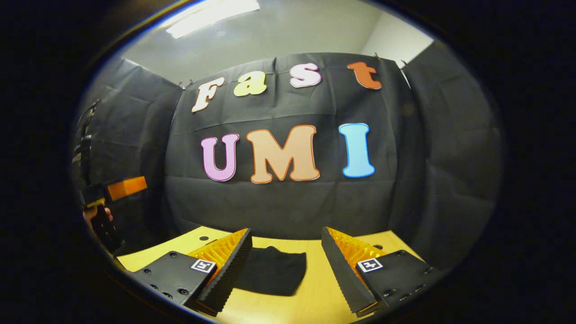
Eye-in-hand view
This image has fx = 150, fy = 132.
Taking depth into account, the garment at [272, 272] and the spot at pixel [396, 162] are 0.814 m apart.
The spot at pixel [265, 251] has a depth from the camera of 0.571 m.
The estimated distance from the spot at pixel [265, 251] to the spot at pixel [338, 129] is 0.737 m.
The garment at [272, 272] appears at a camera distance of 0.414 m.
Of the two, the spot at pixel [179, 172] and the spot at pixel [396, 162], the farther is the spot at pixel [179, 172].
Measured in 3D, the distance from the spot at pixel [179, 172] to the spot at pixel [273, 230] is 0.801 m.
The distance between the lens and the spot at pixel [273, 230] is 0.720 m.
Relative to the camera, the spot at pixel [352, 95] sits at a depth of 0.652 m.
